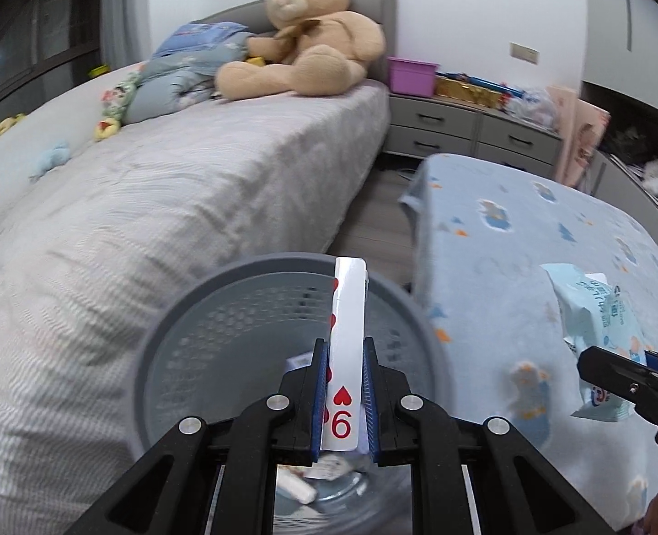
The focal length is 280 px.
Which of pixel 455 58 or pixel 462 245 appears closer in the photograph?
pixel 462 245

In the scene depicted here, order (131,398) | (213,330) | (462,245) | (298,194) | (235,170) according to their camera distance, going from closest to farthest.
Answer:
(131,398) → (213,330) → (462,245) → (235,170) → (298,194)

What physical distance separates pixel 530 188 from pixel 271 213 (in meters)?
0.520

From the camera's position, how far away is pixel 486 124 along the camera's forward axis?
108.0cm

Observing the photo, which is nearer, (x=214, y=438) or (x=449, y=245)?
(x=214, y=438)

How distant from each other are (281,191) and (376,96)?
82.4 cm

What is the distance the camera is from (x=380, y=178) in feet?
4.581

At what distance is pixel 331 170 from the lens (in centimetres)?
71.7

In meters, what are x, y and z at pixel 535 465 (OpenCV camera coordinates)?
(0.050, 0.047, 0.041)

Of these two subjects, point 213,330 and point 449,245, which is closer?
point 213,330

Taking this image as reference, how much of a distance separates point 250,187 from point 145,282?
22.5cm

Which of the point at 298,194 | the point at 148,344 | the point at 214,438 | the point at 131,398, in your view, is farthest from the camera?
the point at 298,194

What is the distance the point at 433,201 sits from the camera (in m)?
0.401

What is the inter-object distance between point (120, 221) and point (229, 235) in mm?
162

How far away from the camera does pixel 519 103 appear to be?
994 mm

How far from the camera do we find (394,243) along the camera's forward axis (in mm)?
1010

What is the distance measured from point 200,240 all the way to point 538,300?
16.45 inches

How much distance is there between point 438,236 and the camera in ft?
1.100

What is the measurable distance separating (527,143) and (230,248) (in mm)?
1420

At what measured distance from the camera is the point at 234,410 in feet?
1.077

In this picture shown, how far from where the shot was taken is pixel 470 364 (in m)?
0.209

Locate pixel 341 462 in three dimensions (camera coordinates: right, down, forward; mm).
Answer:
(13, 239, 286)

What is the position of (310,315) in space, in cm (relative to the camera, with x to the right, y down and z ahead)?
(-2.2, 5.4, 32.0)
